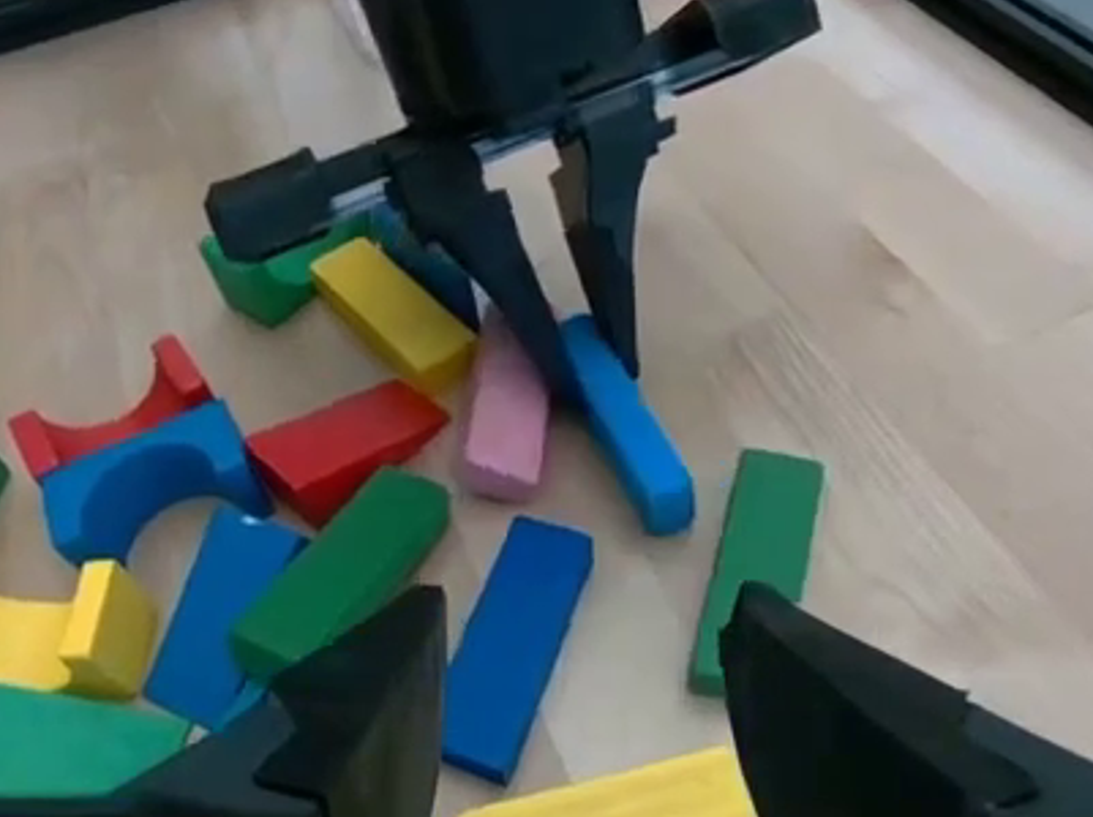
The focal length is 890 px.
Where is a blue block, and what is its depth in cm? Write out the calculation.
Position in the image: (516, 633)
Endpoints: (463, 768), (555, 526)
Apparent span = √((555 - 463)² + (768 - 526)²) = 259 px
Real span ≈ 7.2 cm
Distance = focal length × real span / apparent span = 890 × 7.2 / 259 = 24.7 cm
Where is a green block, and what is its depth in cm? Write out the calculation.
Position in the image: (775, 488)
Endpoints: (715, 567), (802, 588)
Apparent span = √((802 - 715)² + (588 - 567)²) = 89 px
Real span ≈ 2.4 cm
Distance = focal length × real span / apparent span = 890 × 2.4 / 89 = 24.0 cm
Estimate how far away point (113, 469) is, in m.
0.27
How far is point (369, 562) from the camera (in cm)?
24.6
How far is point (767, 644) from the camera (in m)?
0.09
